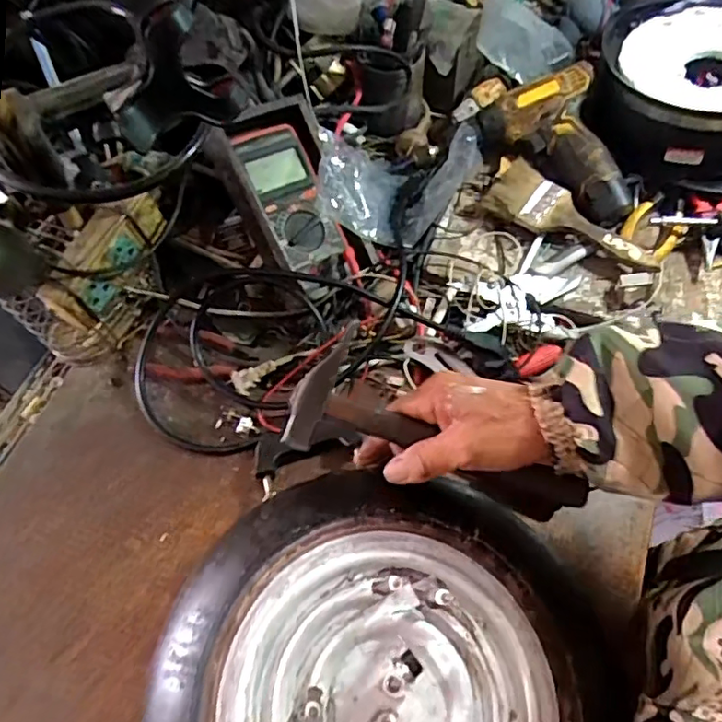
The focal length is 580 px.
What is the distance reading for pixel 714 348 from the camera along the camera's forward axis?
1.083 ft

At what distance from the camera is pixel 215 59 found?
0.608 meters

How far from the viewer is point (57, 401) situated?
2.028ft

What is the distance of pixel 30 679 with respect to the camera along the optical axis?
48.6 cm

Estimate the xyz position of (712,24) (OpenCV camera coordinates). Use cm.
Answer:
(45.7, -43.8, 75.3)

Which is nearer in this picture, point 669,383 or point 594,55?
point 669,383

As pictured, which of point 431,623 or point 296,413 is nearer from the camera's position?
point 431,623

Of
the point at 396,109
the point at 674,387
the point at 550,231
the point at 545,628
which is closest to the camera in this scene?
the point at 674,387

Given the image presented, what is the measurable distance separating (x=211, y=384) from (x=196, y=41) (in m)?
0.352

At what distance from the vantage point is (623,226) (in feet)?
2.203

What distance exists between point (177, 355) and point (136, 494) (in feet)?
0.507

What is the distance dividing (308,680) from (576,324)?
1.444 ft

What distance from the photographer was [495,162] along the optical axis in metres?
0.734

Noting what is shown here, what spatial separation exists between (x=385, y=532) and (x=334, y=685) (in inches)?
3.86

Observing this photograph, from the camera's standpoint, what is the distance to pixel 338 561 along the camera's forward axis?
0.382 meters

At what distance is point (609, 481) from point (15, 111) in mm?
498

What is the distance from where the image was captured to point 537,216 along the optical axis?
65.6cm

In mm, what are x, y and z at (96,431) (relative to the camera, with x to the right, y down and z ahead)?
(-276, 74, 604)

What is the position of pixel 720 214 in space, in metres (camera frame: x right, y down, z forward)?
(0.399, -0.163, 0.642)

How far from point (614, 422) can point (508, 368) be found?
239 mm

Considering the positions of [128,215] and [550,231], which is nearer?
[128,215]

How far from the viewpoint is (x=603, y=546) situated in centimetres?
52.9

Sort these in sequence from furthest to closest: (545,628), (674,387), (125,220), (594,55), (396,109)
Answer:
(594,55)
(396,109)
(125,220)
(545,628)
(674,387)
